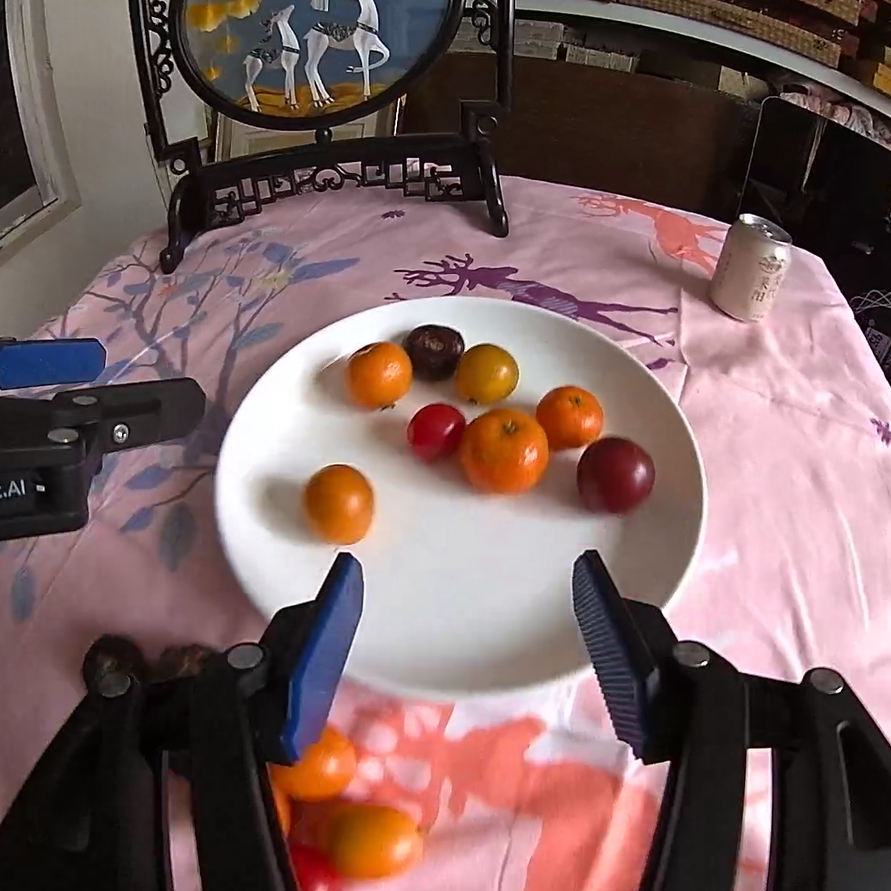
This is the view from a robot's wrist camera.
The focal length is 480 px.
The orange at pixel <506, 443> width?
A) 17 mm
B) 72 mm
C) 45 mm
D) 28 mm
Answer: C)
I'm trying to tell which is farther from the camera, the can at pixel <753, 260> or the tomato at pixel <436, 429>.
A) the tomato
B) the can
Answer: B)
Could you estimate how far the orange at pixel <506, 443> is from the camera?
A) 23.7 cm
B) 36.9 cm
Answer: A)
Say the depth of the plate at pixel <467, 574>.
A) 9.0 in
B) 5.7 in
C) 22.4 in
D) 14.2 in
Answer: A)
